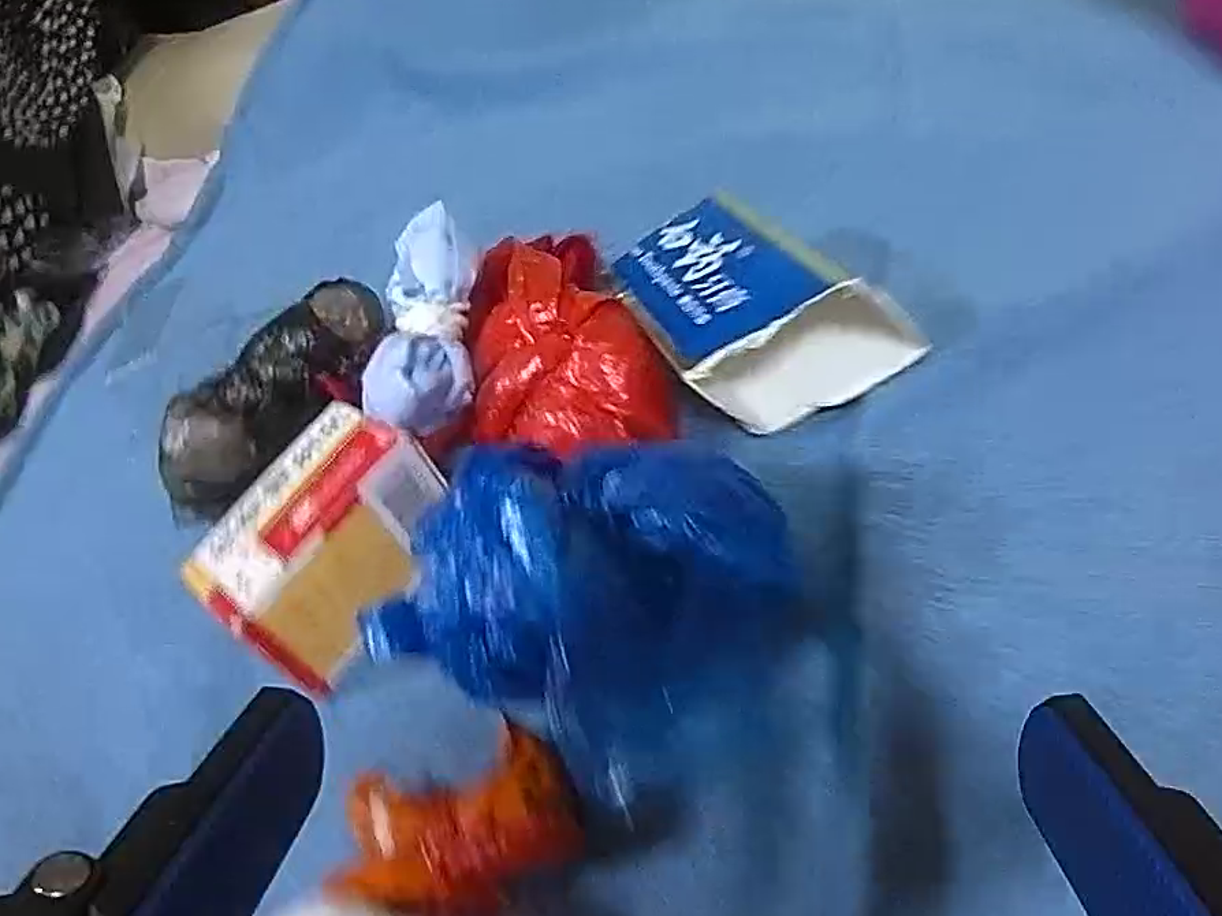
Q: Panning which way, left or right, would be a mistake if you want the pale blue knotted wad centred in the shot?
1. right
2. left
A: 1
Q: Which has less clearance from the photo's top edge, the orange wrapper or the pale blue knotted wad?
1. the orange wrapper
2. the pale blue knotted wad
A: 2
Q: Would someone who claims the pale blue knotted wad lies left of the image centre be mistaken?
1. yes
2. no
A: 2
